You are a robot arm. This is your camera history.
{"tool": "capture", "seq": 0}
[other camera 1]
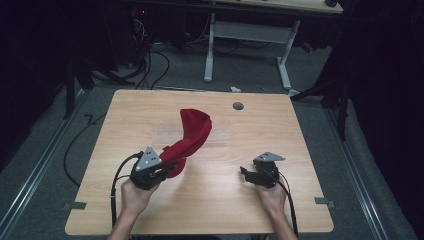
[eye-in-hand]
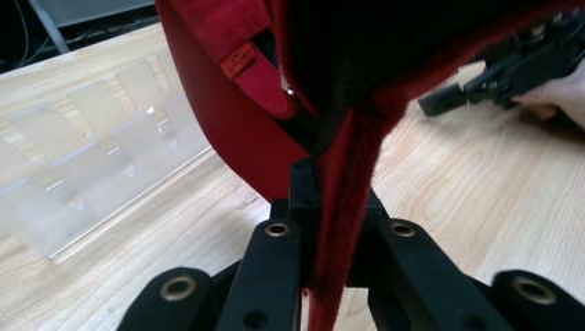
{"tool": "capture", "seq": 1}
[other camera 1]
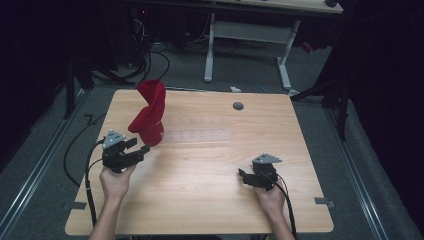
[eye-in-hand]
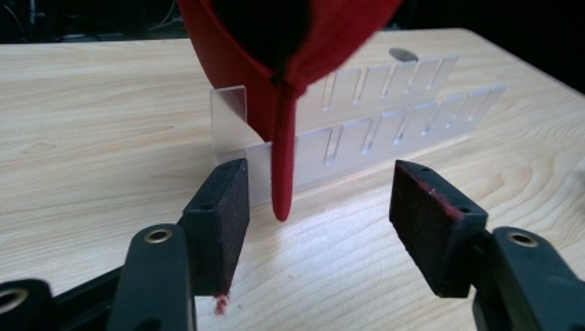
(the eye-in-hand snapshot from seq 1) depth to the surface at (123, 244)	229 mm
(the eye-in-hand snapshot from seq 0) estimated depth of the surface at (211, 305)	59 mm
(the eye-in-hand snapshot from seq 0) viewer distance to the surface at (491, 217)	249 mm
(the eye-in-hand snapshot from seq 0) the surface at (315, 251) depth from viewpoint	81 mm
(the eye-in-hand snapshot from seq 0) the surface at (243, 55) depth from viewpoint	130 mm
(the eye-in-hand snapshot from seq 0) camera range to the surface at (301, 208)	80 mm
